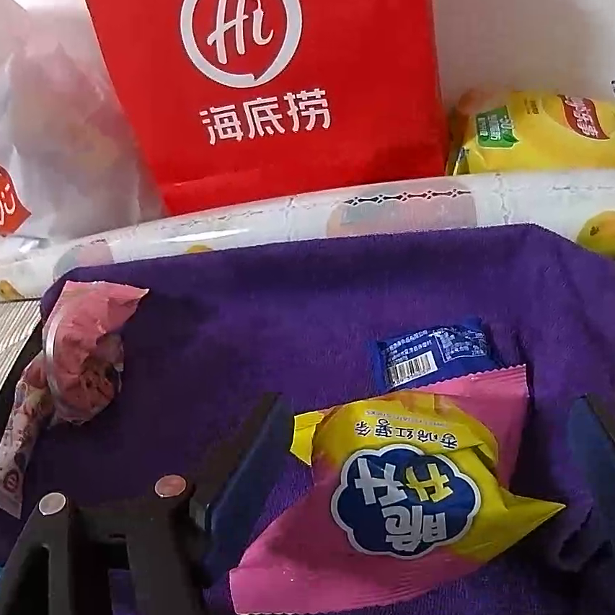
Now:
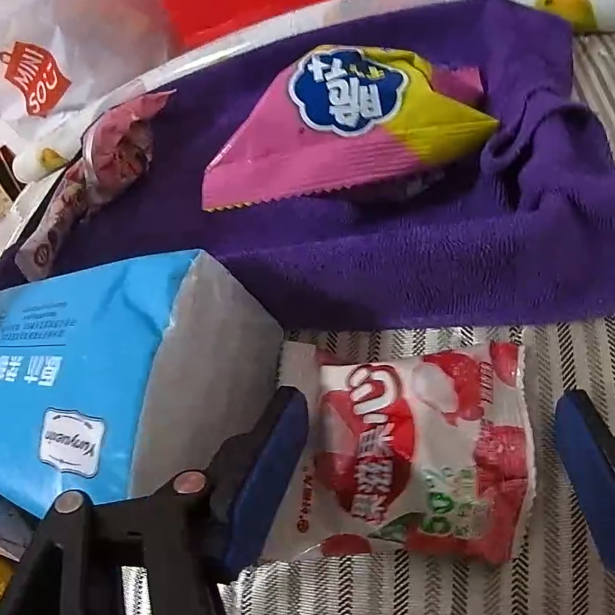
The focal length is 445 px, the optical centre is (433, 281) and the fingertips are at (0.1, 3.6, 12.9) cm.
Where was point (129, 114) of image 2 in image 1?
[94, 323]
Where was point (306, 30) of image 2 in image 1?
[305, 236]
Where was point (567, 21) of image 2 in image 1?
out of view
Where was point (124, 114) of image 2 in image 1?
[88, 321]
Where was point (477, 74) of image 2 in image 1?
[523, 371]
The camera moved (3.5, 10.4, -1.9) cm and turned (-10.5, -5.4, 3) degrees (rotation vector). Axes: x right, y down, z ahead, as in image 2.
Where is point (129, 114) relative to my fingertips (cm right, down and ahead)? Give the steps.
Match in image 1: (94, 323)
Lens distortion: too large to triangulate
Depth ≈ 22.4 cm
Right of the camera ≈ -19.7 cm
Down from the camera ≈ -10.8 cm
Offset = (right, down, depth) − fingertips = (-19.7, -10.8, 22.4) − (0.1, 3.6, 12.9) = (-19.8, -14.4, 9.5) cm
Between the fingers? no
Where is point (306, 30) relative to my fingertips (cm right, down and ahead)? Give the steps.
Match in image 1: (305, 236)
Lens distortion: too large to triangulate
Depth ≈ 25.8 cm
Right of the camera ≈ -8.6 cm
Down from the camera ≈ -17.0 cm
Offset = (right, down, depth) − fingertips = (-8.6, -17.0, 25.8) − (0.1, 3.6, 12.9) = (-8.7, -20.6, 12.9) cm
Between the fingers? no
